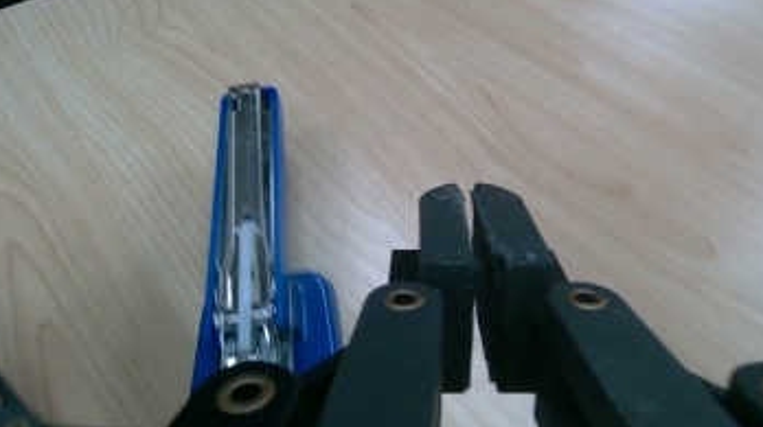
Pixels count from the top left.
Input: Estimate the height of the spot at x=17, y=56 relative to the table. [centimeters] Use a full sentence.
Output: The spot at x=17, y=56 is 0.0 cm above the table.
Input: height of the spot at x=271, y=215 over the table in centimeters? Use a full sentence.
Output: The spot at x=271, y=215 is 3.2 cm above the table.
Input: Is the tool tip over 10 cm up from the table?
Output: no
